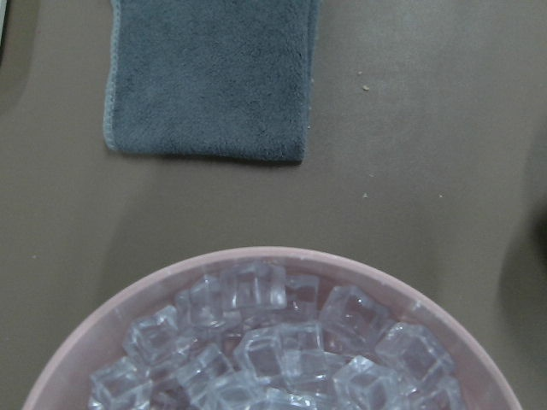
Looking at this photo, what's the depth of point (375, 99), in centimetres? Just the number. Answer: 25.1
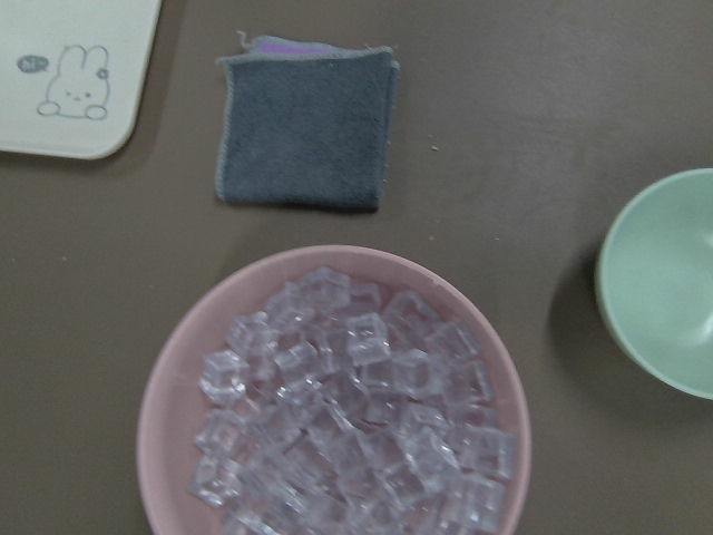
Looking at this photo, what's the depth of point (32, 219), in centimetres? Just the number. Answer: 40.2
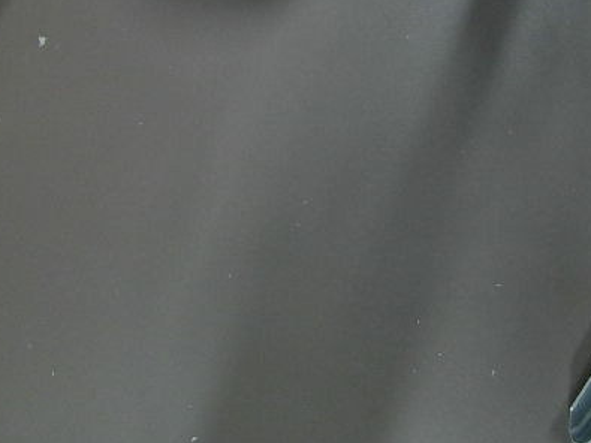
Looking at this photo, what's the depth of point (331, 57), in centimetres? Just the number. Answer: 36.2
